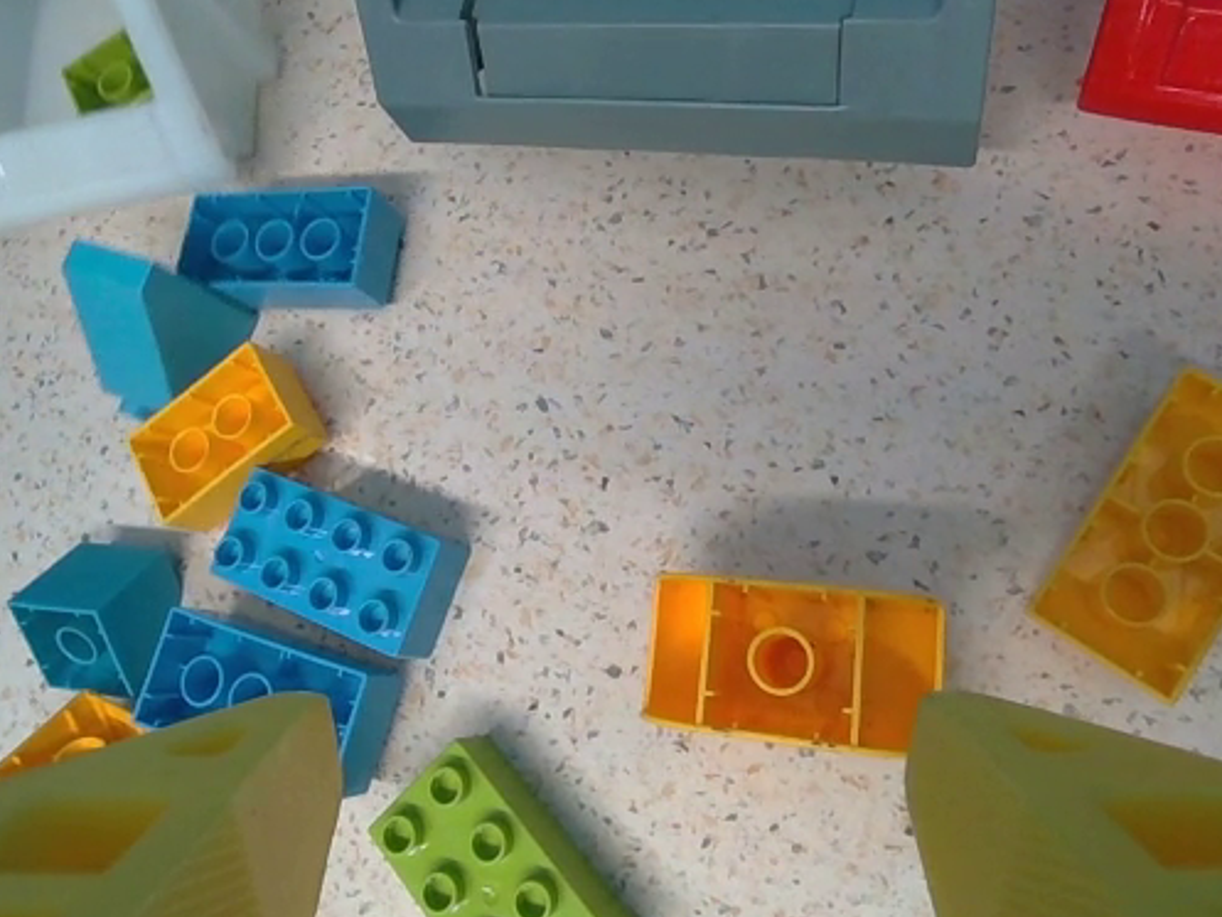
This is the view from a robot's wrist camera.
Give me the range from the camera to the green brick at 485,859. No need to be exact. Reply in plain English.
The camera is 219 millimetres from the green brick at 485,859.
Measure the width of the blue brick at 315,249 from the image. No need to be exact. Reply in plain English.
Probably around 34 millimetres.
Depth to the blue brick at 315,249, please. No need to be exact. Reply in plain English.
The camera is 286 millimetres from the blue brick at 315,249.
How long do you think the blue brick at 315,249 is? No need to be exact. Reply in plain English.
I'd guess 67 millimetres.
